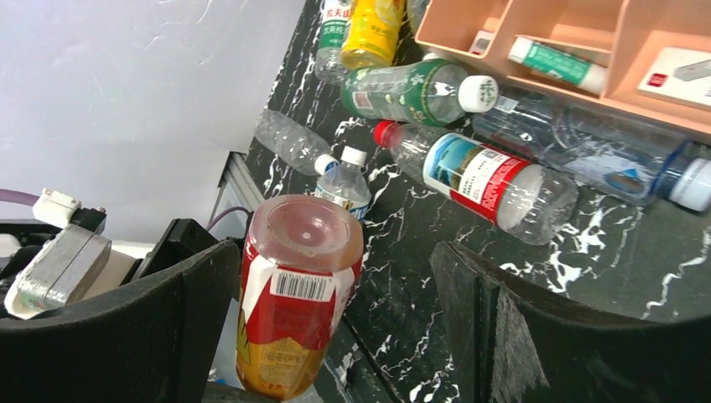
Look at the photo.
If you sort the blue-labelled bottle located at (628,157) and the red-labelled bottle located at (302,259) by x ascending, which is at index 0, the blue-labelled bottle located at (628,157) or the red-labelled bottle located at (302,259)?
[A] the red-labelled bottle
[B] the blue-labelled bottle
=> A
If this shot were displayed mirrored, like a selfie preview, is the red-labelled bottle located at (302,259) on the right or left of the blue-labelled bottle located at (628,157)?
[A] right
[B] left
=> A
